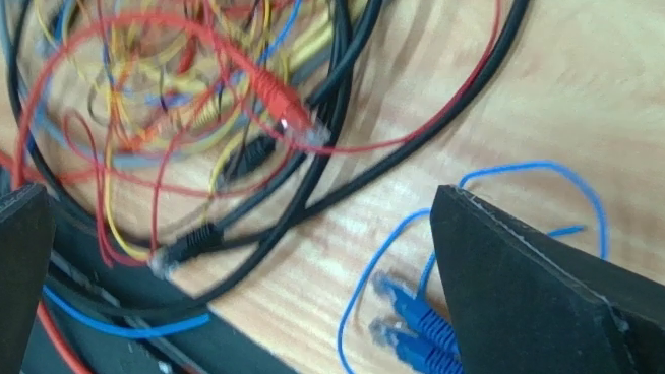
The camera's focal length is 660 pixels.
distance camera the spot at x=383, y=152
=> about 0.299 metres
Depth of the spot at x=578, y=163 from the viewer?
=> about 0.268 metres
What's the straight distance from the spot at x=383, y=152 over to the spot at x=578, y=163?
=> about 0.078 metres
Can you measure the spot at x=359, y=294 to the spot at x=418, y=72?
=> about 0.102 metres
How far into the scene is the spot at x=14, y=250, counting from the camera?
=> about 0.120 metres
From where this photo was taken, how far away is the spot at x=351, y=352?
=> about 0.301 metres
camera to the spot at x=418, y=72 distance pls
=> about 0.295 metres
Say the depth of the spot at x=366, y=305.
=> about 0.300 metres
